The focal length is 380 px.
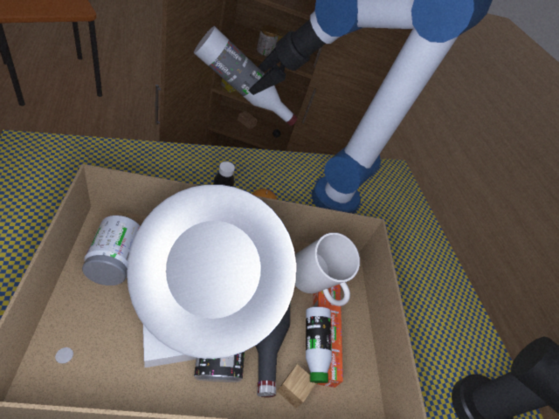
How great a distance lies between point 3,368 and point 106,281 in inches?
7.21

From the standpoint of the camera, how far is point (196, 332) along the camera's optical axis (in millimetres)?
573

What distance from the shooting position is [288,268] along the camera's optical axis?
56.8 centimetres

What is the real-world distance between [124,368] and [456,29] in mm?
734

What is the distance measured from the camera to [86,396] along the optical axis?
0.56 metres

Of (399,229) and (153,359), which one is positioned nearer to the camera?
(153,359)

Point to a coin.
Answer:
[64,355]

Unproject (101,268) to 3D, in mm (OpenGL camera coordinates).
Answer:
(-296, -98, -631)

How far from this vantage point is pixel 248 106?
197.7cm

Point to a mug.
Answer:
(331, 261)

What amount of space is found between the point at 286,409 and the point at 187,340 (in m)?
0.21

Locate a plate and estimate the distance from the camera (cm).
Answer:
(210, 271), 59.0 cm

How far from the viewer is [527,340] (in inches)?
71.50

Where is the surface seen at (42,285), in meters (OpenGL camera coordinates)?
(-0.375, -0.121, -0.600)

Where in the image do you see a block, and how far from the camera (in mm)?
(296, 387), 610 mm

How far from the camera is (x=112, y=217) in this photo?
685 millimetres

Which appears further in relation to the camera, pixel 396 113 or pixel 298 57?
pixel 298 57

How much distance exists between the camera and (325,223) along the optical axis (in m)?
0.80

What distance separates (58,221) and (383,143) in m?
0.62

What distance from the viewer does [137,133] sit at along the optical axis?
6.685 ft

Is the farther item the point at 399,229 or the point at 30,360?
the point at 399,229
